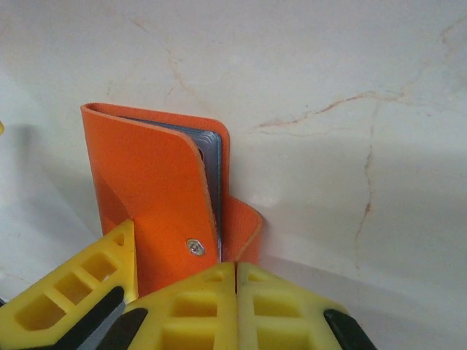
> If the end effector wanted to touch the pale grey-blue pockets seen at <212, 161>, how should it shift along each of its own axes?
Left: 0.3 inches, up: 1.1 inches, forward: 1.1 inches
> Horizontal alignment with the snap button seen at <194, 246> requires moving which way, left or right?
Left
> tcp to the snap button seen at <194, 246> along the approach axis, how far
0.8 inches
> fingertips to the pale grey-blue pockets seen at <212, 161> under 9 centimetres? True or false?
True
